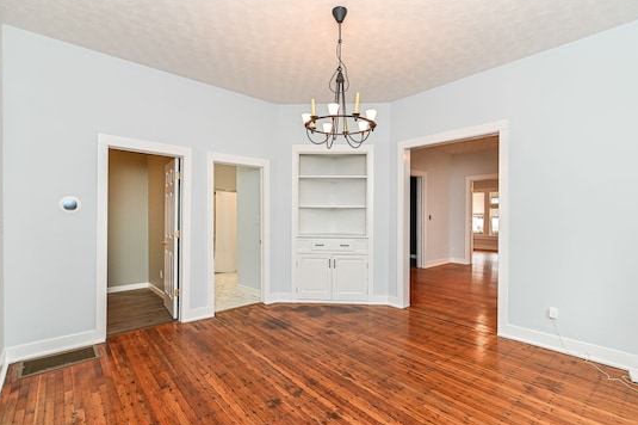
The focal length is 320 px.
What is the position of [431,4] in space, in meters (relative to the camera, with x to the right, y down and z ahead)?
(0.88, -1.63, 2.52)

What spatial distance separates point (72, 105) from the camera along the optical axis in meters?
3.28

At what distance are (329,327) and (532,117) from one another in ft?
10.4

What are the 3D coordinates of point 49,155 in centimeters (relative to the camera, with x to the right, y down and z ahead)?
(-254, -53, 315)

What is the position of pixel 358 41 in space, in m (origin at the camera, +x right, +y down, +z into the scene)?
(0.38, -1.63, 3.08)

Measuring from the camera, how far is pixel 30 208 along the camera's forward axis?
3.04 m

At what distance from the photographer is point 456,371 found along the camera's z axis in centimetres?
269

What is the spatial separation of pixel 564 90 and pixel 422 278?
14.2ft

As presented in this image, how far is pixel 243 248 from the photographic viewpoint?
5.50 metres

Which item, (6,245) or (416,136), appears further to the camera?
(416,136)

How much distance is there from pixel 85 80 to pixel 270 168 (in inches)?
89.7

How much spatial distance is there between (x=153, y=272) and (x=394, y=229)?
415 centimetres

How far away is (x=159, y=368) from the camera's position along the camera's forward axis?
281 cm

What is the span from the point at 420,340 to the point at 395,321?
0.60 metres

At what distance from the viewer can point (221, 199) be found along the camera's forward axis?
23.7 ft

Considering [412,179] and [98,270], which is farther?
[412,179]

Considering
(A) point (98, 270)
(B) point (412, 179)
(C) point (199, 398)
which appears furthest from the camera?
(B) point (412, 179)

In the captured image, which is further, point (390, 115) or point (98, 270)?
point (390, 115)

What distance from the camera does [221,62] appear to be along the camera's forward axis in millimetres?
3602

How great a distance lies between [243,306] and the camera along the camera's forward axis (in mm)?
4607

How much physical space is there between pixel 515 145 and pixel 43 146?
4720 millimetres

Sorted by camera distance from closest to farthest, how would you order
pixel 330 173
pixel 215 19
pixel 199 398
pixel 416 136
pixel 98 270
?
1. pixel 199 398
2. pixel 215 19
3. pixel 98 270
4. pixel 416 136
5. pixel 330 173

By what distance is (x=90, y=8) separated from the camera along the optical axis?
2727mm
